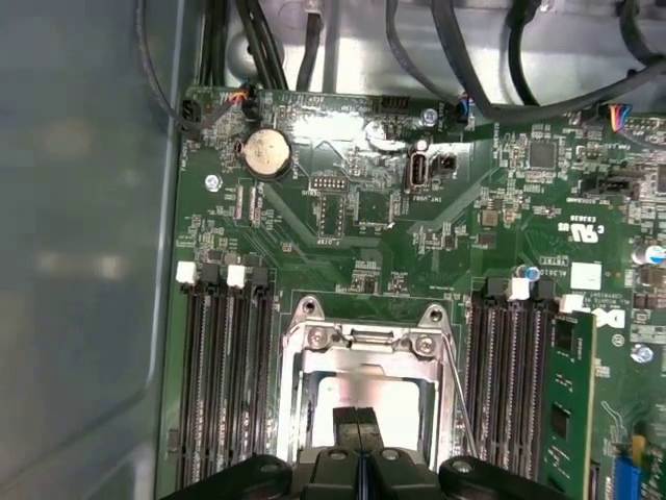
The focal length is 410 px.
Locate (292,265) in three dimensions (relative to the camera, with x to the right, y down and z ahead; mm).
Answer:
(-17, 5, 183)

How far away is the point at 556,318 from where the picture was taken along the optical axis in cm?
17.2

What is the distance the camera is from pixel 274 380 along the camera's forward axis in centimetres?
18.1

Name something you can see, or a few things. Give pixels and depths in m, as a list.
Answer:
- motherboard (344, 224): 0.184 m

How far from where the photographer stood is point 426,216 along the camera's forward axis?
18.4 cm

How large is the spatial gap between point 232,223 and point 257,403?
3.14 inches

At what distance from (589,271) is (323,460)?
5.79 inches

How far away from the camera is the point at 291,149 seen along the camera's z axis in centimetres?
18.3

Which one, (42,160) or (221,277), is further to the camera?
(221,277)

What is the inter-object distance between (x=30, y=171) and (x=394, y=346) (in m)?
0.140

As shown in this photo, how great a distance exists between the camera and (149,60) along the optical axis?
0.148 metres

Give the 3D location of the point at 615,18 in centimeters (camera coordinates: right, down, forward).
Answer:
(13.9, -11.5, 19.9)

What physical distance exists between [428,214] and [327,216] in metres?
0.045

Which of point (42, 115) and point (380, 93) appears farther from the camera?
point (380, 93)

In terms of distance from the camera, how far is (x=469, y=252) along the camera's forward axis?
0.600ft

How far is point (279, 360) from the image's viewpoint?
181mm

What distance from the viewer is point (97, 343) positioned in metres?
0.135

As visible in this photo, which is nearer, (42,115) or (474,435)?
(42,115)
